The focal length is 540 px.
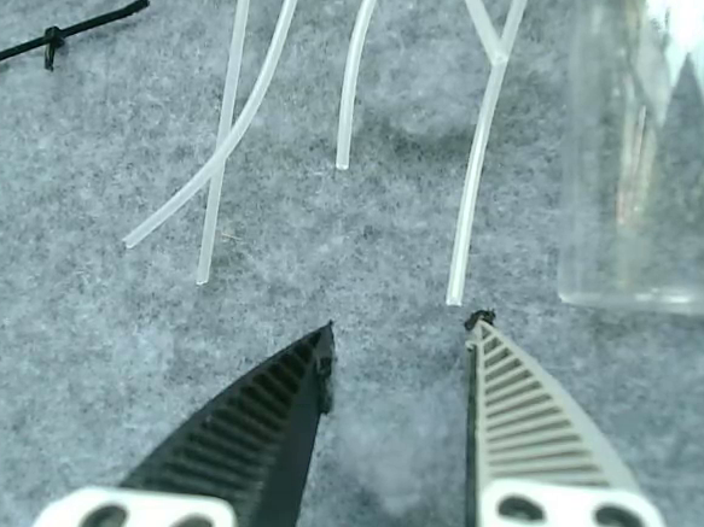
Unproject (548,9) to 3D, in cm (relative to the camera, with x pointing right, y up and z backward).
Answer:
(4.6, 6.0, -12.8)

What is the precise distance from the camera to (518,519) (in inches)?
2.96

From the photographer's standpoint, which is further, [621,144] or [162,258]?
[162,258]

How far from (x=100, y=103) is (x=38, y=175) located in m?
0.031

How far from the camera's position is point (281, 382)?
0.111 meters

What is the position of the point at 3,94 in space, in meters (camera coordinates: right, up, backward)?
(-0.113, 0.055, -0.176)

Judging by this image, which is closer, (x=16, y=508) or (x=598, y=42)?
(x=598, y=42)

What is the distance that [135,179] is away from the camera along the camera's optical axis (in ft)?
0.523

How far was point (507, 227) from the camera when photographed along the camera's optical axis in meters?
0.129

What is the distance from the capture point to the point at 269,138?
0.147 m

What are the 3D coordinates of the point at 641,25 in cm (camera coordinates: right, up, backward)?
(6.5, 5.3, -12.2)

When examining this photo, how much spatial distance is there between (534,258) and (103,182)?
12.4 centimetres

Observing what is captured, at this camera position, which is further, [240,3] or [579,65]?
[240,3]

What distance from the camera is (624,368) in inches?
4.78

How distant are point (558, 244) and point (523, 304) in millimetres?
16

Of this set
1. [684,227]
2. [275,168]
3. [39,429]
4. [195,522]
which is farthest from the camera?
[39,429]

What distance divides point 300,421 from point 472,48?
95mm

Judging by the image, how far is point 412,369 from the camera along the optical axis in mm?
134

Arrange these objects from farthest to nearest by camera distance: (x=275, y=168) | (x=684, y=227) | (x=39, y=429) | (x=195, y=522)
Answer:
(x=39, y=429)
(x=275, y=168)
(x=684, y=227)
(x=195, y=522)

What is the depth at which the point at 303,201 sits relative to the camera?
5.65 inches

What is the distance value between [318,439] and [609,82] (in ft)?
0.363

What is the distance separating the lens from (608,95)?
0.123 meters

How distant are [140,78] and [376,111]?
0.073m
